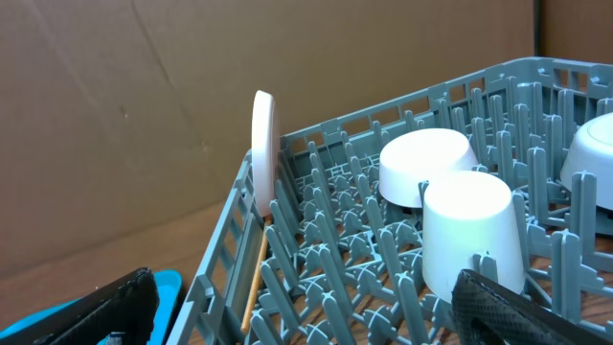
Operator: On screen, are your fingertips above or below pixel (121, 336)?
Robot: above
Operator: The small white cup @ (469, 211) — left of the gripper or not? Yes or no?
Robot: no
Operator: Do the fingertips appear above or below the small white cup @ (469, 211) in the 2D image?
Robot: below
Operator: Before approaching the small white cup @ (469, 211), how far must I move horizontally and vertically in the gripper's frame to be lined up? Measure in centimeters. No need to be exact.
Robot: 11cm right and 4cm down
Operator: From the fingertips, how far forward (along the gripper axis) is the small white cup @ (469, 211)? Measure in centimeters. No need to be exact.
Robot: around 10cm
